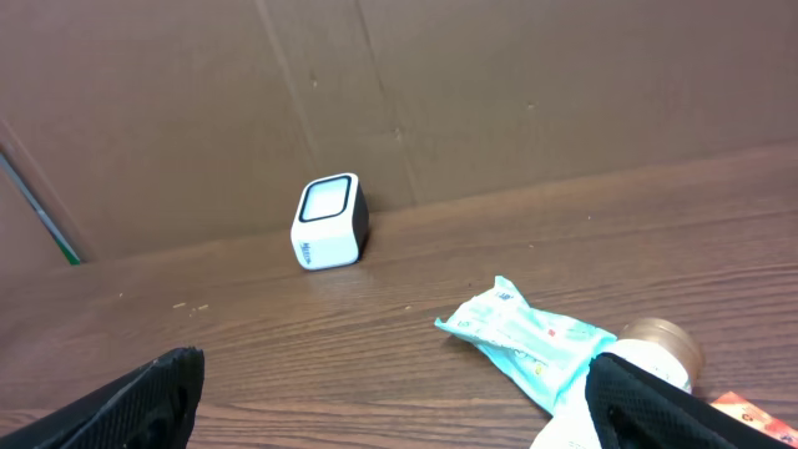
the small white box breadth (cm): 10.8
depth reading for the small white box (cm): 53.0
